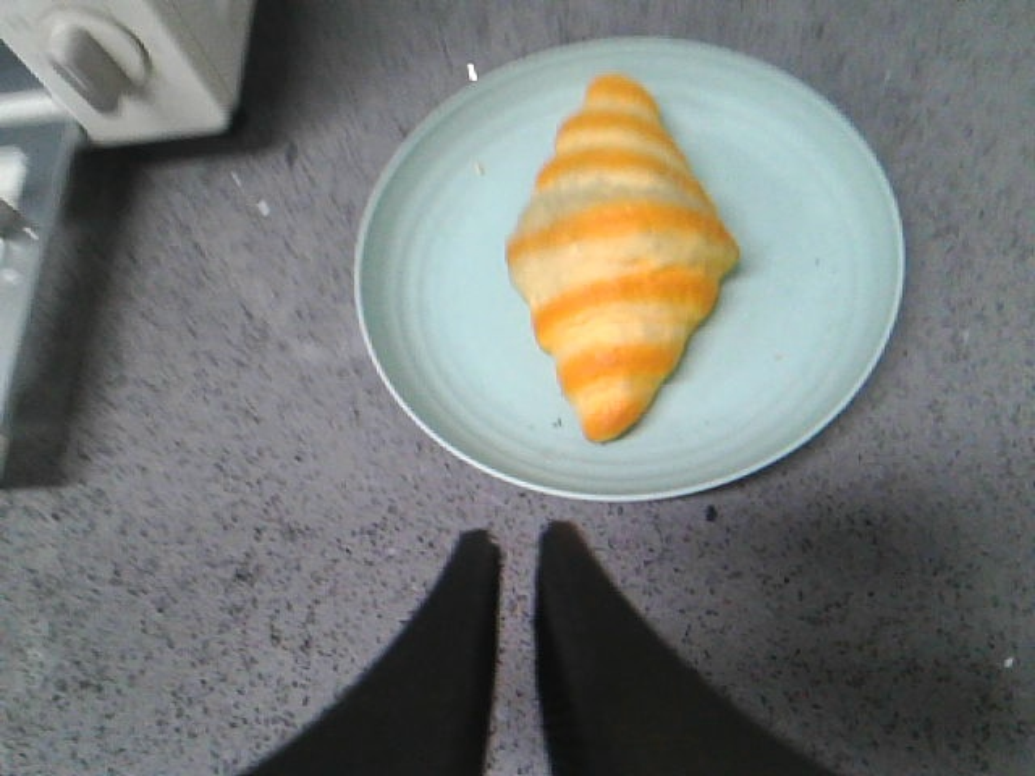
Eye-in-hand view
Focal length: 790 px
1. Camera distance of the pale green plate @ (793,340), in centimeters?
29.4 cm or so.
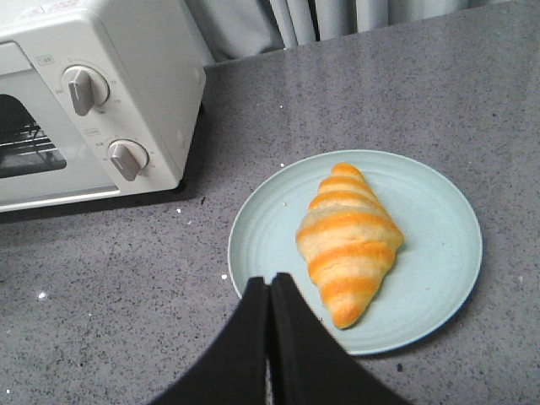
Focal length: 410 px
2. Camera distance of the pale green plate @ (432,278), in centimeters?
31.8 cm or so.
